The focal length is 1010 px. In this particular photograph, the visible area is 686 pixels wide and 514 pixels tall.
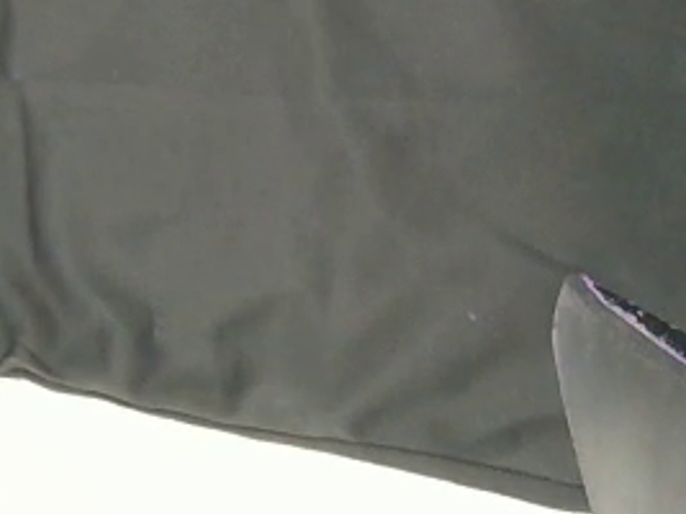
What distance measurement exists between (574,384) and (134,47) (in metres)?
0.18

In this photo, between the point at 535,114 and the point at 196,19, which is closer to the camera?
the point at 535,114

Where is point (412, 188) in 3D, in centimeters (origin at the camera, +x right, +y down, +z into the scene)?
(1.8, -1.8, 26.8)

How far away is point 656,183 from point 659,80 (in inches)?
0.99

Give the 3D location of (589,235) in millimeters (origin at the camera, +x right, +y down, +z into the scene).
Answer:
(62, -6, 257)

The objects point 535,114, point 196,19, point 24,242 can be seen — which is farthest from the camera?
point 24,242

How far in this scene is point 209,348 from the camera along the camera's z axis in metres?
0.30

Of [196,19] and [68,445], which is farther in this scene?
[68,445]

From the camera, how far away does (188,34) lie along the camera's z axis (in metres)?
0.28

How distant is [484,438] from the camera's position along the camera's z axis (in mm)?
278

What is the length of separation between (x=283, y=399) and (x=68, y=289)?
0.08m

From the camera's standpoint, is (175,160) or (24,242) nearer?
(175,160)

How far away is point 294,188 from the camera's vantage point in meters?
0.28

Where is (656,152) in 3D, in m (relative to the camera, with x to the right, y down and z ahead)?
(0.076, -0.026, 0.248)

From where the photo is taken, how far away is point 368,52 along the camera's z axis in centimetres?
26.3

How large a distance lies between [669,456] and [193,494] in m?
0.22

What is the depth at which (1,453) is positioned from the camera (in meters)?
0.33

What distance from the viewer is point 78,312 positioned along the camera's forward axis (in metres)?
0.31

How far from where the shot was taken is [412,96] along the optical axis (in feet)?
0.86

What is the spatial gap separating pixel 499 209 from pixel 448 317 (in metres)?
0.03

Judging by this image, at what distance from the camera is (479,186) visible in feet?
0.86

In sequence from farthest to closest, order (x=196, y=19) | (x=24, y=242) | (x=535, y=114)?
(x=24, y=242) > (x=196, y=19) > (x=535, y=114)

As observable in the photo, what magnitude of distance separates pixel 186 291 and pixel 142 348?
2.4 centimetres
